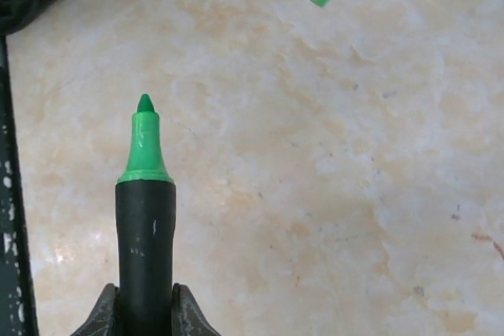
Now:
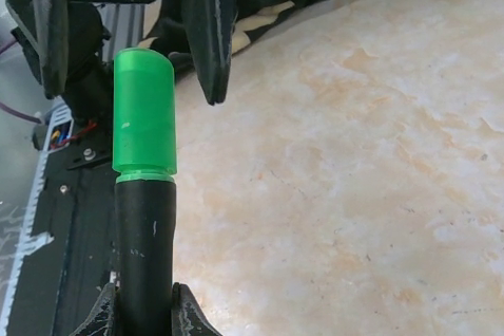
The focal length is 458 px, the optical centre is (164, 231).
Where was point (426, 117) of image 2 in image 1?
[303, 47]
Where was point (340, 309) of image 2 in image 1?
[238, 248]
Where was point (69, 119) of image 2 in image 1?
out of view
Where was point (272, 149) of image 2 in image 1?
[158, 86]
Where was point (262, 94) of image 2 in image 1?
[140, 23]
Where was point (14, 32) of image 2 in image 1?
out of view
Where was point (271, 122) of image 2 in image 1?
[154, 55]
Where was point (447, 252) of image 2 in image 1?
[328, 183]
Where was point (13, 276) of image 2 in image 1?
out of view
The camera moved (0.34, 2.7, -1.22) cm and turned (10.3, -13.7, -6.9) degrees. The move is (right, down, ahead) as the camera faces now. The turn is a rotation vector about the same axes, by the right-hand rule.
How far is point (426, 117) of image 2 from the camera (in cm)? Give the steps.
Match in image 1: (303, 47)
Lens distortion: small
Without the rotation = (303, 47) rotated by (-10.3, 13.7, 6.9) degrees = (441, 148)
Parallax in y = 148 - 117 = 31 px
Pixels from centre = 148 - 231 = -83 px
Depth = (focal length * move down - pixels from centre * move ahead) / parallax = (458 * 2.7 - (-83) * (-1.22)) / 31 = (1236.6 - 101.26) / 31 = 1135.34 / 31 = 36.6 cm
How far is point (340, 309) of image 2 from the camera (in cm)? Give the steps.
Match in image 1: (238, 248)
Lens distortion: small
Without the rotation = (238, 248) rotated by (-10.3, 13.7, 6.9) degrees = (353, 353)
Parallax in y = 353 - 309 = 44 px
Pixels from centre = 353 - 231 = 122 px
Depth = (focal length * move down - pixels from centre * move ahead) / parallax = (458 * 2.7 - 122 * (-1.22)) / 44 = (1236.6 - (-148.84)) / 44 = 1385.44 / 44 = 31.5 cm
